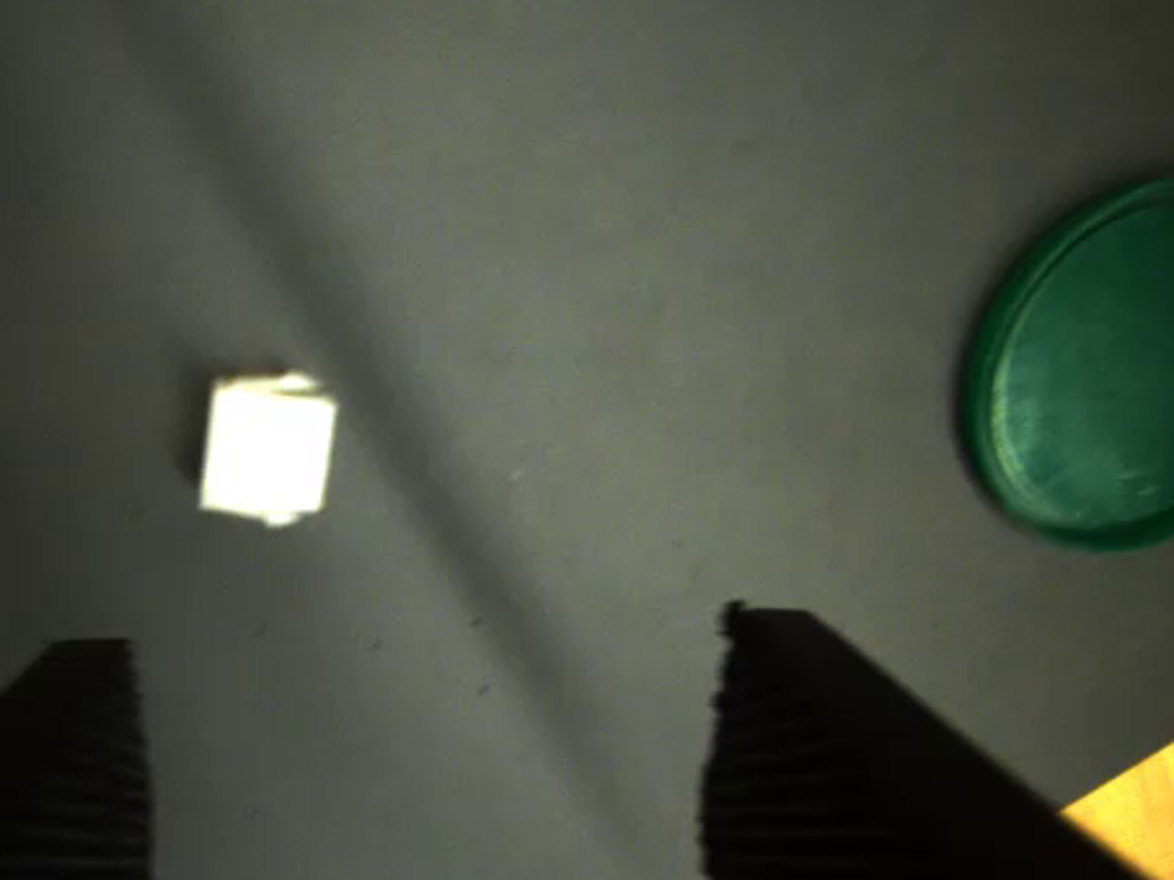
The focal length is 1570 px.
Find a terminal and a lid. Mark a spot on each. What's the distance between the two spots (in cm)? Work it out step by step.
Terminal: at (270, 449), depth ≈ 27.8 cm
Lid: at (1115, 361), depth ≈ 31.1 cm
Offset across the image ≈ 16.4 cm
Depth offset = 31.1 - 27.8 = 3.3 cm
Total distance = √(offset across the image² + depth offset²) = √(16.4² + 3.3²) = 16.7 cm
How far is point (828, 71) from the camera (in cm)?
28.3
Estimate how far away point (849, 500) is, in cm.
31.7
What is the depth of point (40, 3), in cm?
25.5
